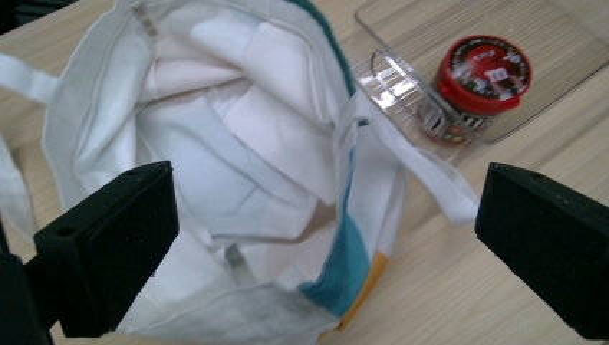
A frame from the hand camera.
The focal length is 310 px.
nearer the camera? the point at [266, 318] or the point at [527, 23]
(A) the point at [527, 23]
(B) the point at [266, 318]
(B) the point at [266, 318]
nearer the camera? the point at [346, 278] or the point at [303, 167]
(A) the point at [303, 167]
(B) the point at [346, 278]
(B) the point at [346, 278]
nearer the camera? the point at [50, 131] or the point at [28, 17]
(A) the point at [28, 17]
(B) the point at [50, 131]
(B) the point at [50, 131]
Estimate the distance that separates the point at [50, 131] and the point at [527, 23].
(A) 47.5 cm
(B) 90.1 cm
(A) 47.5 cm
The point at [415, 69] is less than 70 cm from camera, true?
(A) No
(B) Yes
(B) Yes
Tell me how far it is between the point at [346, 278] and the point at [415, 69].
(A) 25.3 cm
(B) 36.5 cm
(A) 25.3 cm
